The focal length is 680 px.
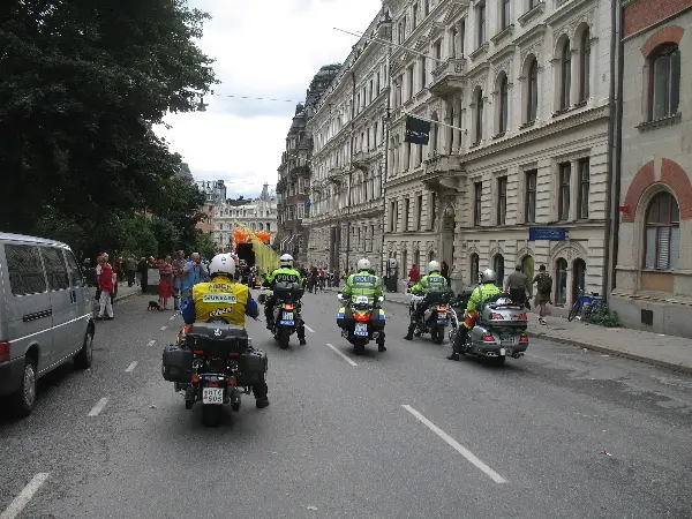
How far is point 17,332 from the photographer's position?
709 cm

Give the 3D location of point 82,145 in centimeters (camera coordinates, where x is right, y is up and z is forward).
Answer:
(-783, 337, 2019)

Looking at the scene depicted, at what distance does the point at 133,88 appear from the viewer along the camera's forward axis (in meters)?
18.8

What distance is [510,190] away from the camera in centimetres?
2750

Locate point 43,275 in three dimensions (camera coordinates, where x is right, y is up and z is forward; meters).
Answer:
(-3.69, -0.19, 8.29)

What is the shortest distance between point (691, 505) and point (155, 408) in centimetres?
556

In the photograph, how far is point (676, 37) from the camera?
59.0 feet

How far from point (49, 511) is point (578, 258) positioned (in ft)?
67.2

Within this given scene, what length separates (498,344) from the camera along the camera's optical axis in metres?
11.7

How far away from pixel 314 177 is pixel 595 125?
2328 inches

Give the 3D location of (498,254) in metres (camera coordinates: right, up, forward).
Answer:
(6.47, 0.22, 28.77)

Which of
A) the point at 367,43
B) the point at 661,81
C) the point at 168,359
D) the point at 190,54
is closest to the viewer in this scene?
the point at 168,359

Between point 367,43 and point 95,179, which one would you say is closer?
point 95,179

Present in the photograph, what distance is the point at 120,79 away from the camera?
1853 cm

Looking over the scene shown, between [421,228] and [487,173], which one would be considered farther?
[421,228]

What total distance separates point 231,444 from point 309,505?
1752mm

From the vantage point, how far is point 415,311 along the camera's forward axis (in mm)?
15703

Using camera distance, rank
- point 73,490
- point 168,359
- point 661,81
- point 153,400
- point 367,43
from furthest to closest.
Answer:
point 367,43 > point 661,81 > point 153,400 > point 168,359 > point 73,490

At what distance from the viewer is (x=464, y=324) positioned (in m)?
12.4

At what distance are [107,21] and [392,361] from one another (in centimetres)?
1484

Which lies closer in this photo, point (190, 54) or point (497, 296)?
point (497, 296)

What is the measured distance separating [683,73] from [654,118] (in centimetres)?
163

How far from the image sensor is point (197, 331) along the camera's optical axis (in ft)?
22.5
